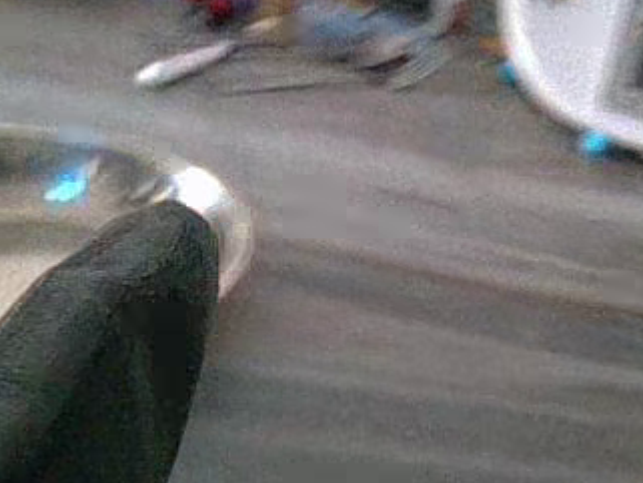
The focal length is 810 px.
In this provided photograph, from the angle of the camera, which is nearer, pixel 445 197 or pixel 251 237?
pixel 251 237

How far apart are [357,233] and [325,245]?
20mm

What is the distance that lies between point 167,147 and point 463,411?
0.203 m

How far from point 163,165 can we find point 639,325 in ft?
0.656

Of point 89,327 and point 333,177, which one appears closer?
point 89,327

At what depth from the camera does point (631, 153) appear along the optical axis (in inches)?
19.43

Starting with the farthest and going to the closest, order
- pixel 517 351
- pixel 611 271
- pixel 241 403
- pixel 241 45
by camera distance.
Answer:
pixel 241 45
pixel 611 271
pixel 517 351
pixel 241 403

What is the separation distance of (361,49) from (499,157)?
0.504 ft

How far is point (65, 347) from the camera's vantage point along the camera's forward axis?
69mm

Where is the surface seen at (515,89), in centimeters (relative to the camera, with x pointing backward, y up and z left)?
(-57.7, 11.3, -14.2)

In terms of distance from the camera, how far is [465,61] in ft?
2.004

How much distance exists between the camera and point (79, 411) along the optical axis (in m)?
0.067

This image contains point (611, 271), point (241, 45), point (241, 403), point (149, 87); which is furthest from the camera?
point (241, 45)

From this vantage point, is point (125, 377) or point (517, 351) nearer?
point (125, 377)

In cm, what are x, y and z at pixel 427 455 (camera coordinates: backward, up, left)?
(-23.7, -6.2, -3.1)

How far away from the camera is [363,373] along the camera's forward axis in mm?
267

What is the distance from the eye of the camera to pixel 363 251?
13.17 inches

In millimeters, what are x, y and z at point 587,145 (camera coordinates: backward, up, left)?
(-497, 62, -170)

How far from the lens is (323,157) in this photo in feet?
1.354

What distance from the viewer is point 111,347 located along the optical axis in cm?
7.2

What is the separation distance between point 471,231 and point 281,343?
0.432ft

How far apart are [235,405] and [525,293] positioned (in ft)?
0.462

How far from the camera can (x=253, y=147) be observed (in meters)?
0.407
